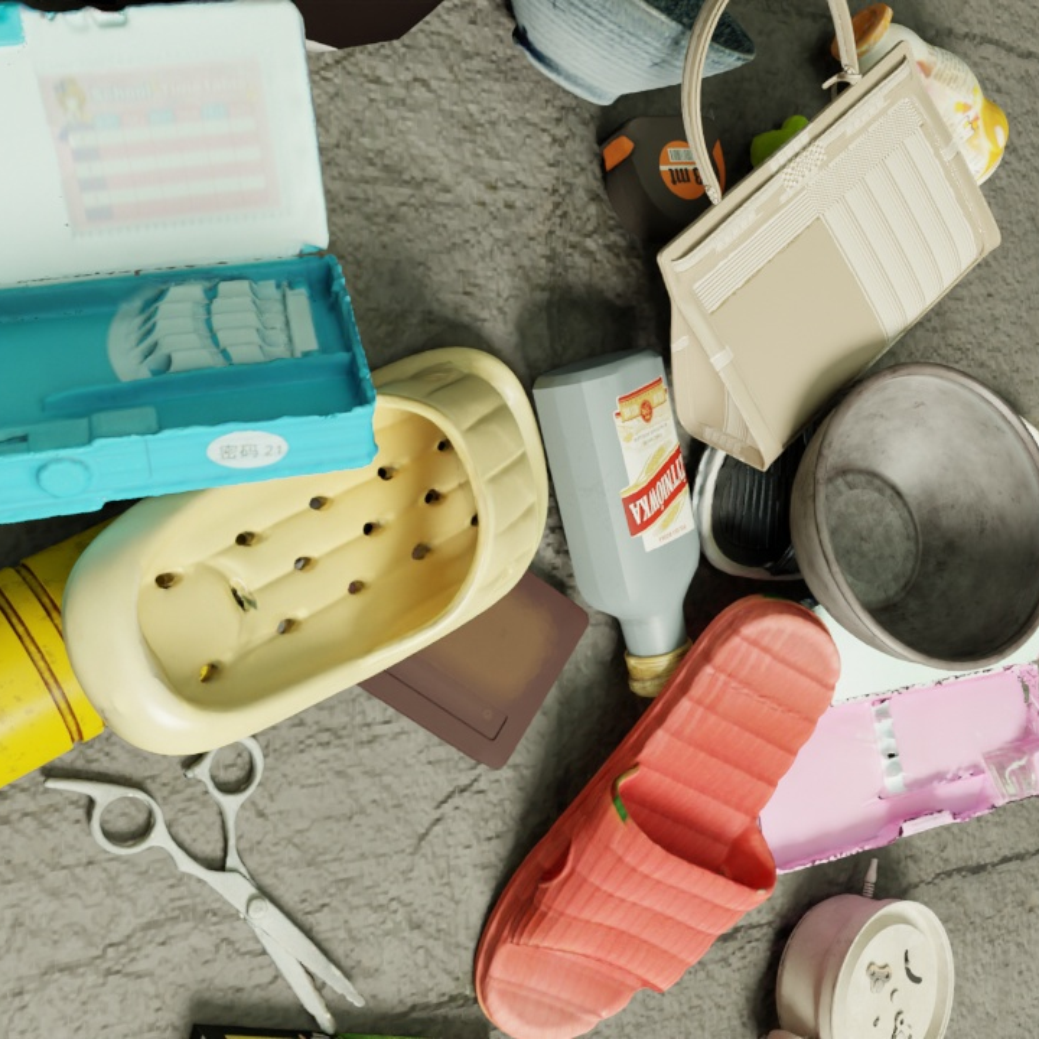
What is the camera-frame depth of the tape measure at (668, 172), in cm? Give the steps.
Edge pixels: (660, 116), (660, 242)
True size across the view ~ 6.1 cm
Size in the image = 242 - 116 = 126 px
Focal length ~ 1320 px
Distance = focal length * true size / size in the image = 1320 * 6.1 / 126 = 63.9 cm
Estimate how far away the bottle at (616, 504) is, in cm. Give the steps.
Edge pixels: (578, 363), (655, 697)
True size across the view ~ 16.3 cm
Size in the image = sqrt((655 - 578)**2 + (697 - 363)**2) = 343 px
Distance = focal length * true size / size in the image = 1320 * 16.3 / 343 = 62.7 cm
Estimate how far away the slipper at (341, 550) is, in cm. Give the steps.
Edge pixels: (81, 688), (539, 434)
True size across the view ~ 19.9 cm
Size in the image = sqrt((539 - 81)**2 + (688 - 434)**2) = 524 px
Distance = focal length * true size / size in the image = 1320 * 19.9 / 524 = 50.1 cm
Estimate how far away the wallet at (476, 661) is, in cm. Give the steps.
Edge pixels: (536, 574), (434, 736)
True size across the view ~ 8.7 cm
Size in the image = sqrt((536 - 434)**2 + (736 - 574)**2) = 191 px
Distance = focal length * true size / size in the image = 1320 * 8.7 / 191 = 60.1 cm
